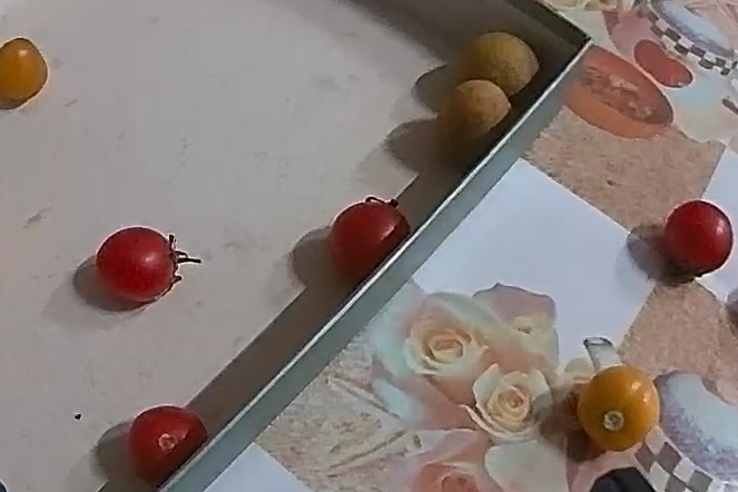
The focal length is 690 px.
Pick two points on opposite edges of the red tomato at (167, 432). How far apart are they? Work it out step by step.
True size ≈ 1.9 cm
Opposite edges: (132, 466), (190, 411)
Size in pixels = √((190 - 132)² + (466 - 411)²) = 80 px
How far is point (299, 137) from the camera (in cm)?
20.9
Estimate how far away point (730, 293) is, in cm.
18.6
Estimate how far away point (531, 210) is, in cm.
20.1
